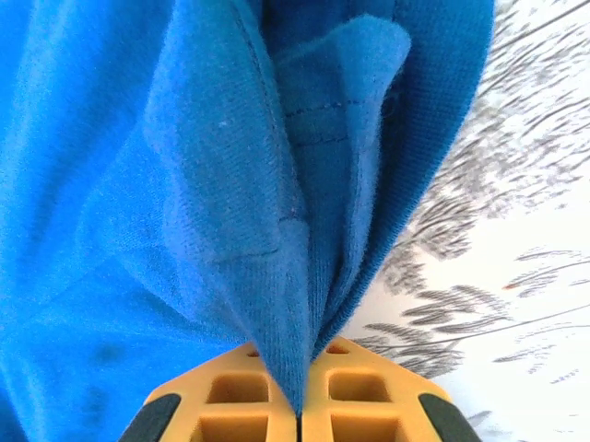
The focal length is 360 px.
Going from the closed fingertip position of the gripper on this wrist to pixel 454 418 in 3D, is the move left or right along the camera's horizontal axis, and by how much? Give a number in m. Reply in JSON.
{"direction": "right", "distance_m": 0.024}

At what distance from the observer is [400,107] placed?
86mm

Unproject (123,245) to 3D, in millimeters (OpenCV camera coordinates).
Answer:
(-55, 8, 115)

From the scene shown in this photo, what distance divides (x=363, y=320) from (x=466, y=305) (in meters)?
0.029

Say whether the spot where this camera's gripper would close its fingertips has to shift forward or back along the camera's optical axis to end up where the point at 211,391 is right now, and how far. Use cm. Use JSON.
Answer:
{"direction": "back", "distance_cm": 2.8}

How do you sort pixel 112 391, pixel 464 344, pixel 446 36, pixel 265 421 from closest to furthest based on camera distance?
pixel 265 421 → pixel 446 36 → pixel 464 344 → pixel 112 391

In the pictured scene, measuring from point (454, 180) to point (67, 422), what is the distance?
0.596 feet

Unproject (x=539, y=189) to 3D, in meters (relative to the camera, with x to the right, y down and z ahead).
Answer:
(0.057, -0.007, 0.085)

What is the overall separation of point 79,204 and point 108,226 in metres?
0.020

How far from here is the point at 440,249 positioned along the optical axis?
3.76 inches

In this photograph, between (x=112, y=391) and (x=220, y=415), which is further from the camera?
(x=112, y=391)

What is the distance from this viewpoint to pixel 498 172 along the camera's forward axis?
0.087m

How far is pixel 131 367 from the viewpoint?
13.7 centimetres

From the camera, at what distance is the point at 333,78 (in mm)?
83

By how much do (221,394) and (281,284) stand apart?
0.081 ft

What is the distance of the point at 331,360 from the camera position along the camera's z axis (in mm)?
75

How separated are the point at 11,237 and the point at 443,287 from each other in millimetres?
152

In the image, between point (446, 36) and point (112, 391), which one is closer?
point (446, 36)

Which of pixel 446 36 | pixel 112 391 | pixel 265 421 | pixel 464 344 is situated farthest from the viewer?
pixel 112 391

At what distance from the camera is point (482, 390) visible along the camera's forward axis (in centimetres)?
10.1

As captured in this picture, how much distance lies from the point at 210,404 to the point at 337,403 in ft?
0.070

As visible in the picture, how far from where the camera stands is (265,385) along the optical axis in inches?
2.84

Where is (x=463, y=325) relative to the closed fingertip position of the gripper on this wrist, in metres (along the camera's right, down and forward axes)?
(0.045, -0.005, 0.005)

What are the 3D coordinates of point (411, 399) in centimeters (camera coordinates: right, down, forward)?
(2.0, 3.1, 6.2)

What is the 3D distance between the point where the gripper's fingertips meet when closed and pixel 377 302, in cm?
2.8

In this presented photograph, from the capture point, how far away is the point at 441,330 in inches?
3.97
